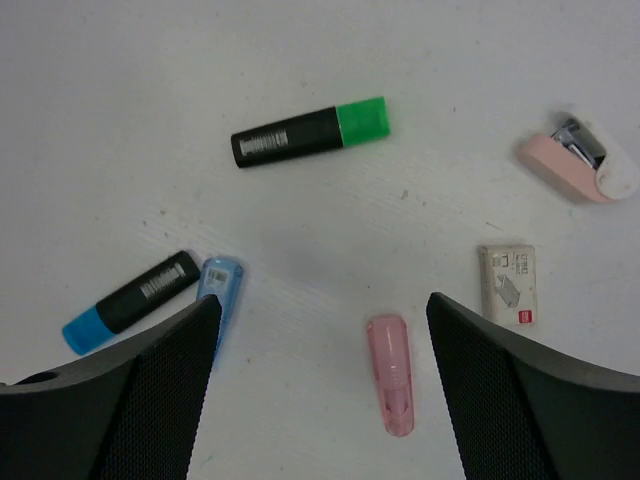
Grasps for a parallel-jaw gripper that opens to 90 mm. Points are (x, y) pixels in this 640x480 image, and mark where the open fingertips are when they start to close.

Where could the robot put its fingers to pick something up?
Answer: [[358, 377], [425, 369]]

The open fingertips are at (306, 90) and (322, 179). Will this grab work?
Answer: Yes

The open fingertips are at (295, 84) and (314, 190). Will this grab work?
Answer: Yes

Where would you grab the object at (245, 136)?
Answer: [[302, 99], [316, 172]]

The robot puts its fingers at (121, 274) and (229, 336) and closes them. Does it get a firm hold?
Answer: Yes

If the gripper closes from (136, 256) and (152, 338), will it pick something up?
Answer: Yes

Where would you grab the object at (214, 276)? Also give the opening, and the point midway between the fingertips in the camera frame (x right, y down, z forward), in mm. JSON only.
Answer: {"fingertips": [[144, 251], [161, 330]], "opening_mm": 58, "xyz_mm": [-125, 32, 280]}

